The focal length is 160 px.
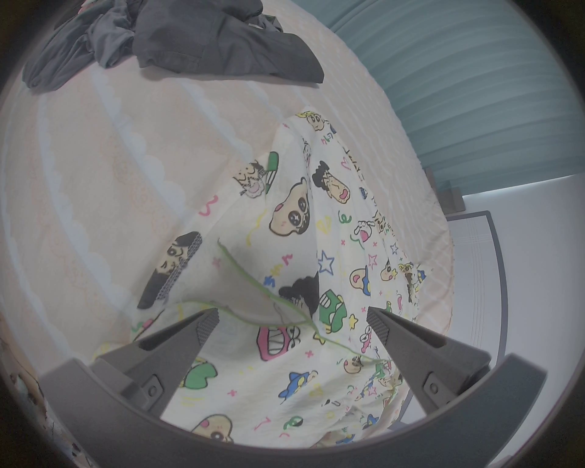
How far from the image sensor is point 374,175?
292mm

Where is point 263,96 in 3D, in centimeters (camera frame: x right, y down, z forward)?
(-3.6, -17.3, 15.8)

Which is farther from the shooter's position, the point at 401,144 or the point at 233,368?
the point at 401,144

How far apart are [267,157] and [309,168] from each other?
0.177ft

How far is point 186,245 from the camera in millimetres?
100

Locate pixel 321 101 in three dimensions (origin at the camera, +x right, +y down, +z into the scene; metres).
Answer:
(0.053, -0.238, 0.229)

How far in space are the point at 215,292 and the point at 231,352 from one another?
0.05 meters

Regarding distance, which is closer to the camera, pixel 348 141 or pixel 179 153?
pixel 179 153

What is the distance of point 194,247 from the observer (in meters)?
0.10

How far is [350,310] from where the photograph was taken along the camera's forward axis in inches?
7.40

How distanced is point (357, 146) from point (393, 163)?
0.23 metres

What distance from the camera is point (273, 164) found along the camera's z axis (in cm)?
13.6

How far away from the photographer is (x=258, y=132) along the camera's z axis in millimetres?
148

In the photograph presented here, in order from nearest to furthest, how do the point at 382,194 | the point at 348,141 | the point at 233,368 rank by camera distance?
the point at 233,368 → the point at 348,141 → the point at 382,194

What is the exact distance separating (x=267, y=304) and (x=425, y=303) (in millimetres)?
593

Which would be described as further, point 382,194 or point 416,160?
point 416,160

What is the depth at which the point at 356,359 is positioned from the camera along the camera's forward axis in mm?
188

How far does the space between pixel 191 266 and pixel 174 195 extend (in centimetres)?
5.5

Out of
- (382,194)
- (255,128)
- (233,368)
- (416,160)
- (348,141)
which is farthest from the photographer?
(416,160)

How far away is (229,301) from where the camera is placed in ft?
0.34

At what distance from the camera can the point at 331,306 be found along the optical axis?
167mm

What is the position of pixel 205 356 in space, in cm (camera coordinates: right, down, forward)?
(-6.1, 8.7, 8.6)

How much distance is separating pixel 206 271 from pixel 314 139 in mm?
196
